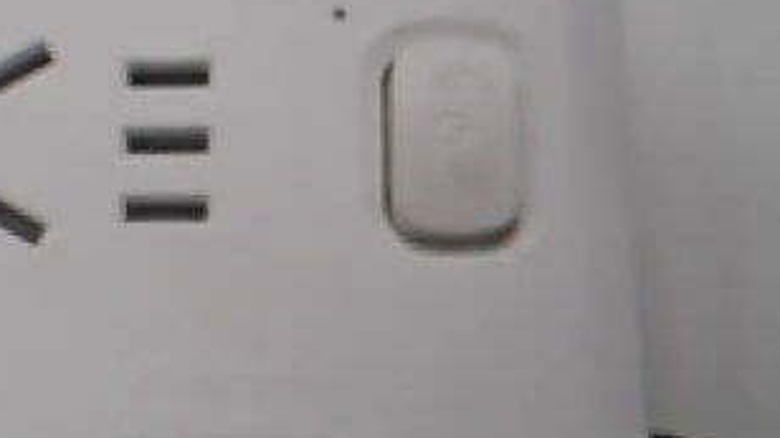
If this image were split down the middle into two tiles, which tile would lack the power strip, right or left?
right
If the photo were rotated 180 degrees, would the switch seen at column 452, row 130 be to the left or right of the power strip?
left
